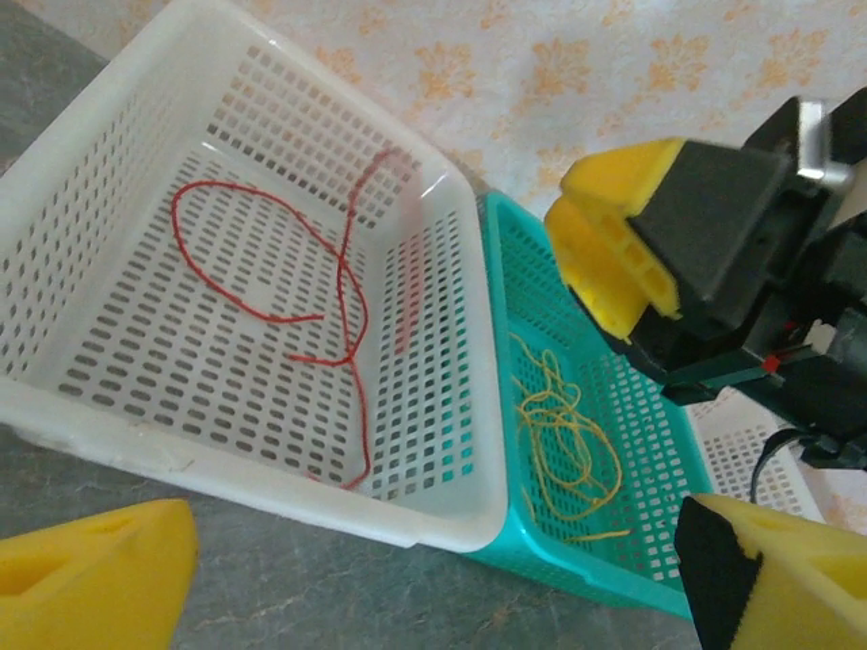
**Question:** What's the horizontal offset of the teal basket located at 596,570 from the tool tip in this view?
**Answer:** 3.7 inches right

**Question:** How far ahead of your fingertips is the teal basket located at 596,570, counting only the way the gripper faces?
**Answer:** ~5.7 inches

